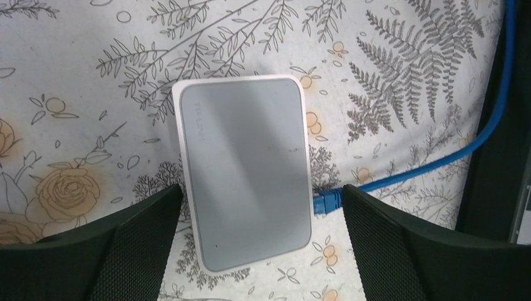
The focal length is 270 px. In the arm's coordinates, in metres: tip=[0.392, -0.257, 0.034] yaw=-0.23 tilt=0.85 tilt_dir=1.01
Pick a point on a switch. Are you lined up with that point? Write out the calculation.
Switch: at (245, 169)
Spot straight below the gripper: (262, 187)
Error right in the picture ≈ -0.011 m
Error up in the picture ≈ 0.011 m
Picture right, in the arm's axes = (cos(yaw), sin(yaw)) = (cos(-0.23), sin(-0.23)) = (0.974, -0.228)
Picture up, in the arm's axes = (-sin(yaw), cos(yaw)) = (0.228, 0.974)
Move = error right × picture right + error up × picture up = -0.011 × (0.974, -0.228) + 0.011 × (0.228, 0.974) = (-0.008, 0.013) m
Goal = tip + move = (0.392, -0.257) + (-0.008, 0.013) = (0.384, -0.244) m
Length of the move = √((-0.008)² + 0.013²) = 0.015 m
Lined up (within 0.02 m)? 0.015 < 0.02, so yes
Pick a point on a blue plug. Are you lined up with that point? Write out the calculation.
Blue plug: at (325, 202)
Spot straight below the gripper: (262, 187)
Error right in the picture ≈ 0.044 m
Error up in the picture ≈ -0.014 m
Picture right, in the arm's axes = (cos(yaw), sin(yaw)) = (cos(-0.23), sin(-0.23)) = (0.974, -0.228)
Picture up, in the arm's axes = (-sin(yaw), cos(yaw)) = (0.228, 0.974)
Move = error right × picture right + error up × picture up = 0.044 × (0.974, -0.228) + (-0.014) × (0.228, 0.974) = (0.040, -0.024) m
Goal = tip + move = (0.392, -0.257) + (0.040, -0.024) = (0.432, -0.281) m
Length of the move = √(0.040² + (-0.024)²) = 0.047 m
Lined up (within 0.02 m)? 0.047 ≥ 0.02, so no
